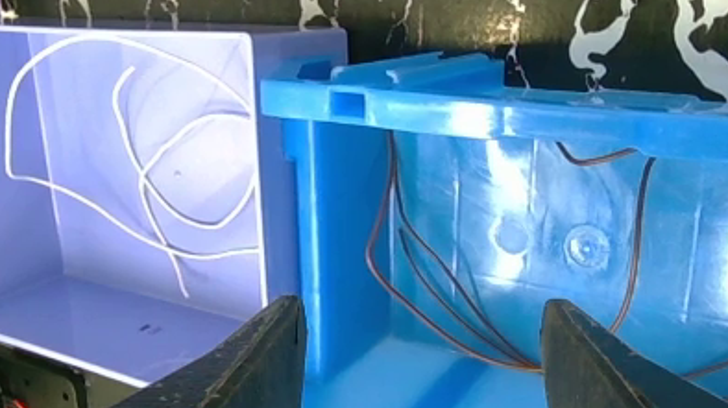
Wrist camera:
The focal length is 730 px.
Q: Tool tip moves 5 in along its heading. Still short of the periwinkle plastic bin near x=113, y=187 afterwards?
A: Yep
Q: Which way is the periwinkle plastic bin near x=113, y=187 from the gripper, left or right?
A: Left
